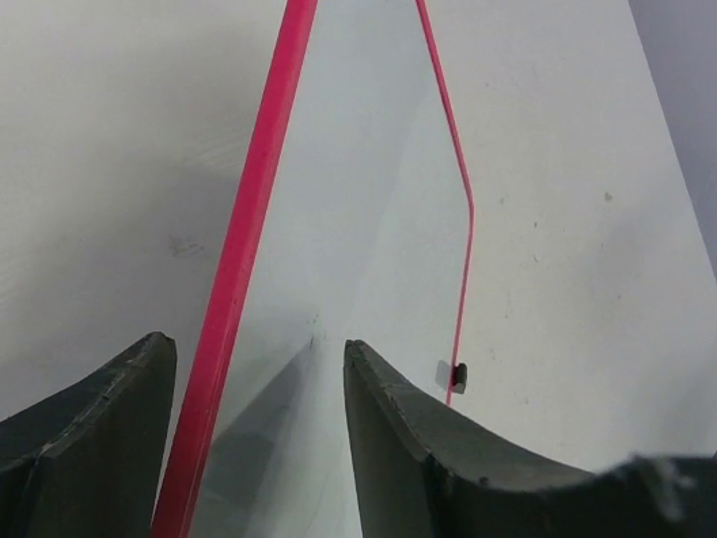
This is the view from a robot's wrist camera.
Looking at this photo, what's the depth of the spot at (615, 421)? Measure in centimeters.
56.2 cm from the camera.

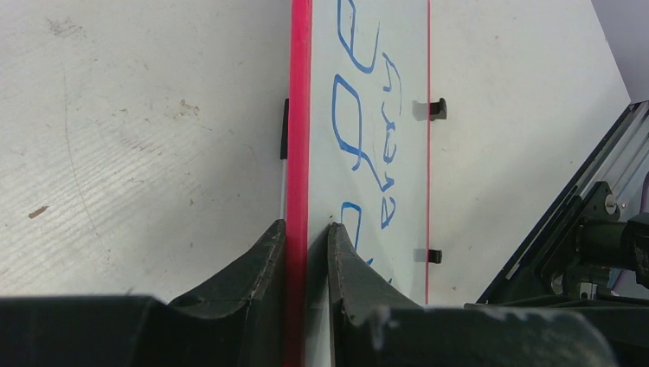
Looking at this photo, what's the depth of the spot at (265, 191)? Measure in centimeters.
32.0 cm from the camera.

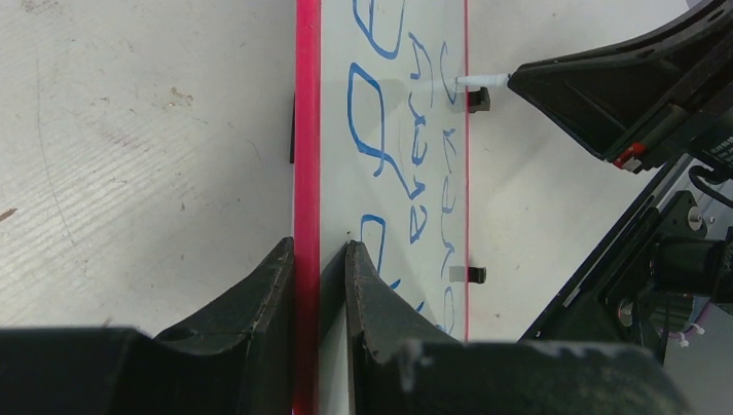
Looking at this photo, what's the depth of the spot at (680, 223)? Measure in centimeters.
55.3 cm from the camera.

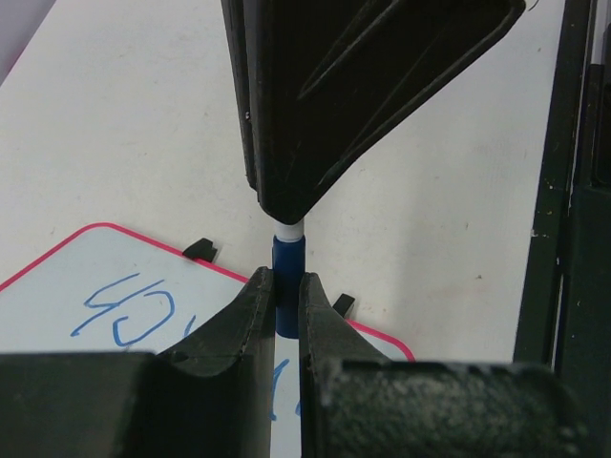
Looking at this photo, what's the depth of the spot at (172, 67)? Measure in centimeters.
53.4 cm from the camera.

